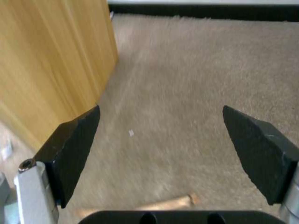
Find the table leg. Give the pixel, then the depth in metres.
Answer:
(53, 62), 0.335 metres

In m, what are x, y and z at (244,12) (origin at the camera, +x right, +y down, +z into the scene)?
(0.401, -0.318, 0.635)

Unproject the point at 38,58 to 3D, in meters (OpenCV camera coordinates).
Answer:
(-0.225, -0.081, 0.303)

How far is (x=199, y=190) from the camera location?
33.9 centimetres

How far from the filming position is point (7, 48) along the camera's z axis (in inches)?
9.89

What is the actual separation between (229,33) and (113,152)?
0.582 meters

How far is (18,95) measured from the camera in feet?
0.902

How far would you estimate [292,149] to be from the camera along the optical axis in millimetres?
75

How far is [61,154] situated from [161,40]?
2.055 ft

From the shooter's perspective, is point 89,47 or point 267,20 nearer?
point 89,47

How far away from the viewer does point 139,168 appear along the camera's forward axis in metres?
0.376

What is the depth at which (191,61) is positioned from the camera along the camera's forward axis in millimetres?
560

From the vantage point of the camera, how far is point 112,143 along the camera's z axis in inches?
16.51

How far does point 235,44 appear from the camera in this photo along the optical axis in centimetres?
58.2

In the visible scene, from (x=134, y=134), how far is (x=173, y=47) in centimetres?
33.4

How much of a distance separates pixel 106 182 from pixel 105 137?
9.9cm

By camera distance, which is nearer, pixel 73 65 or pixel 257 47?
pixel 73 65

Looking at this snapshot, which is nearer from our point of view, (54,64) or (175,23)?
(54,64)
